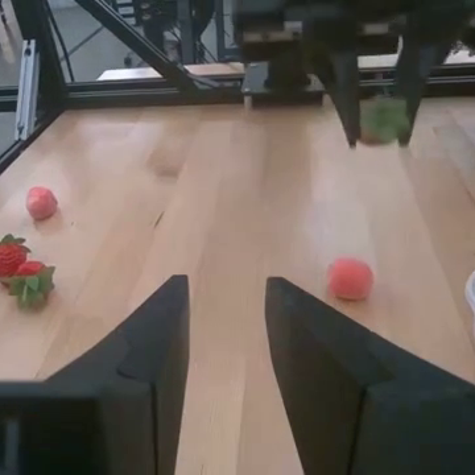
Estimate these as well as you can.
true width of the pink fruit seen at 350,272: 30 mm.
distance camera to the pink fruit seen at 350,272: 304 mm.
